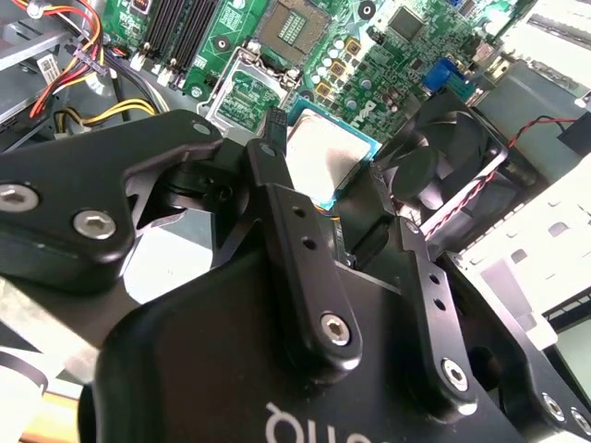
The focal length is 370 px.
How far is the spot at pixel (x=356, y=54) from where the picture was taken?
Answer:
271 mm.
How far is the spot at pixel (x=239, y=222) from where the picture was taken?
Answer:
104 mm.
How far is the spot at pixel (x=465, y=389) from where the picture was taken?
Answer:
72 mm.
How far is the cpu at (x=323, y=157) from where the picture was taken?
Answer:
152 mm.
How far is the spot at pixel (x=349, y=194) from where the picture was taken?
Answer:
158 mm.
How far is the spot at pixel (x=435, y=408) from where the picture was taken?
Answer:
70 mm.
Along the viewing direction, how far away is the spot at pixel (x=148, y=353)?
Answer:
55 mm.
Report the depth value at the spot at pixel (x=434, y=289).
Answer:
96 mm.
